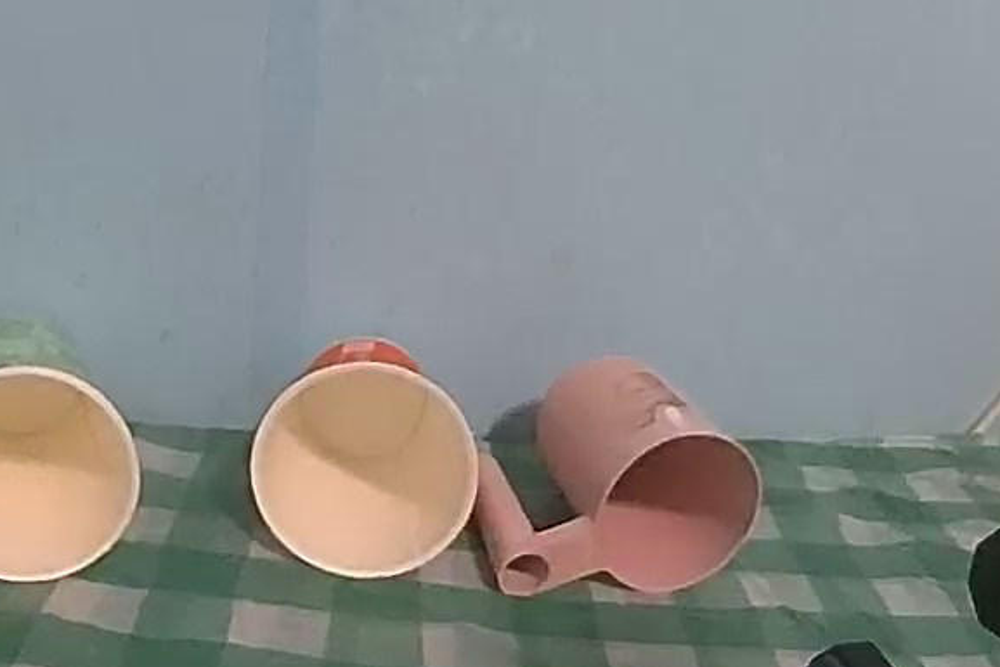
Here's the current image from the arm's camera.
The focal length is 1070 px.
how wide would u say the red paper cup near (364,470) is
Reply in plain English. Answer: About 0.090 metres across.
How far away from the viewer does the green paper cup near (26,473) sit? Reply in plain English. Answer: Roughly 0.422 metres from the viewpoint.
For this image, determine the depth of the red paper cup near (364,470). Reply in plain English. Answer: It's roughly 0.439 metres from the lens.
